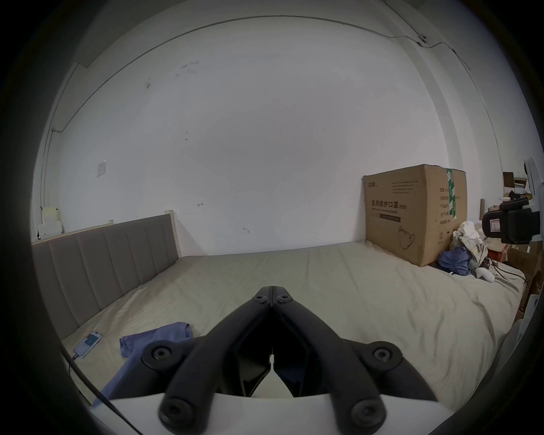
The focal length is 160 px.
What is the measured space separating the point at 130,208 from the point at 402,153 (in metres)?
2.565

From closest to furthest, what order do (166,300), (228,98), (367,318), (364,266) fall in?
1. (367,318)
2. (166,300)
3. (364,266)
4. (228,98)

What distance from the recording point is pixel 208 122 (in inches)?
41.47

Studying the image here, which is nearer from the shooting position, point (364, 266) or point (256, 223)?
point (364, 266)

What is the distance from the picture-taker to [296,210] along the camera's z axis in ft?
3.730

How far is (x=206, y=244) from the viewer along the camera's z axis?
3.840ft

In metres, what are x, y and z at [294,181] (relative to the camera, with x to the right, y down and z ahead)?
(0.158, -0.263, 1.111)

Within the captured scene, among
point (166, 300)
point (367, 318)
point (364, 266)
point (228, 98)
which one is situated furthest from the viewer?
point (228, 98)

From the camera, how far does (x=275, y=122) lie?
1.055m

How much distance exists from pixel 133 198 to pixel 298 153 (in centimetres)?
151.2

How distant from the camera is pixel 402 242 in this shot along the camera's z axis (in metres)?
0.706

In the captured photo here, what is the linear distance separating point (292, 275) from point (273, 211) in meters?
0.522

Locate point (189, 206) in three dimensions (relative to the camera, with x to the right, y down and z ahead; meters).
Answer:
(-0.639, -0.087, 1.136)

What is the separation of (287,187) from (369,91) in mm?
1230

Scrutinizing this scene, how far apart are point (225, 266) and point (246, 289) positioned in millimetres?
326

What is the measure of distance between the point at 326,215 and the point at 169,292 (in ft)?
3.599

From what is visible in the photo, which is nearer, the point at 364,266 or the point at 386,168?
the point at 364,266

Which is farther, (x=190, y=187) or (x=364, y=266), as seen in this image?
(x=190, y=187)

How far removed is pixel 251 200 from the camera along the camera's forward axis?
1.130 metres

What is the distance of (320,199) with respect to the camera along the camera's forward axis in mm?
1125

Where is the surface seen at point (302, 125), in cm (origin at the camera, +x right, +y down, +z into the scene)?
(22.3, -68.9, 105.5)

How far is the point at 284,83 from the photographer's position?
1004 mm

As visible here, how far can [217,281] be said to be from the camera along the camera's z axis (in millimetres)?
716
